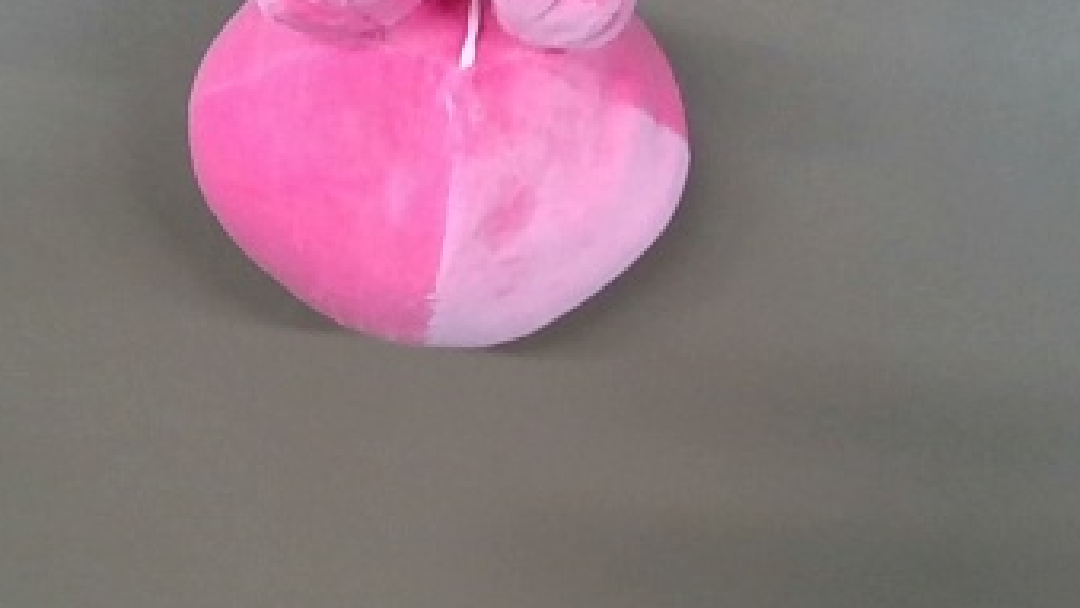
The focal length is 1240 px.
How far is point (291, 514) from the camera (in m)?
0.57
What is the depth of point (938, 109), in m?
0.53
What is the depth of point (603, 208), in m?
0.43
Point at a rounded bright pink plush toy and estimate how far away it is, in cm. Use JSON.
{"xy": [441, 141], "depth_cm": 39.0}
